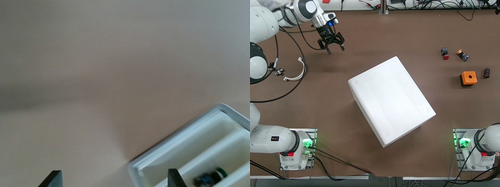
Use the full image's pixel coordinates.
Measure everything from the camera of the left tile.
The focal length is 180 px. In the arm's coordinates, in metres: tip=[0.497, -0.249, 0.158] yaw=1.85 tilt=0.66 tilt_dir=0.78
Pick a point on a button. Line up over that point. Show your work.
Button: pixel (209, 177)
Spot straight below the gripper: (84, 86)
Error right in the image ≈ 0.246 m
Error up in the image ≈ -0.258 m
Image right, in the arm's axes = (cos(yaw), sin(yaw)) = (cos(1.85), sin(1.85)) = (-0.276, 0.961)
Image up, in the arm's axes = (-sin(yaw), cos(yaw)) = (-0.961, -0.276)
Move = error right × image right + error up × image up = 0.246 × (-0.276, 0.961) + (-0.258) × (-0.961, -0.276) = (0.180, 0.308) m
Goal = tip + move = (0.497, -0.249) + (0.180, 0.308) = (0.677, 0.059) m
Length of the move = √(0.180² + 0.308²) = 0.357 m
Lined up before the move (within 0.02 m)? 0.357 ≥ 0.02, so no
